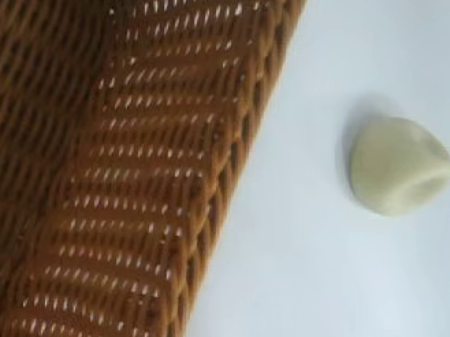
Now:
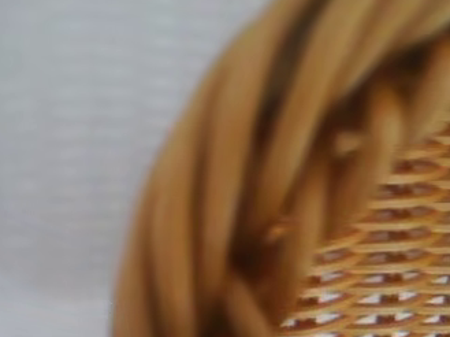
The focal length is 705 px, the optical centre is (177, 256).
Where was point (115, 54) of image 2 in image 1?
out of view
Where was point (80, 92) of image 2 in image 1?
out of view
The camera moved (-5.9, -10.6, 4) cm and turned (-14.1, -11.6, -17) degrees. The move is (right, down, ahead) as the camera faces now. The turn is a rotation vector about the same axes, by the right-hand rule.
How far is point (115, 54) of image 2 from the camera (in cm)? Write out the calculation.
Match in image 1: out of view, so can't triangulate
Estimated depth ≈ 19.4 cm
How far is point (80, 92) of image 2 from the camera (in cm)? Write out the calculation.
Match in image 1: out of view, so can't triangulate
Estimated depth ≈ 19.5 cm
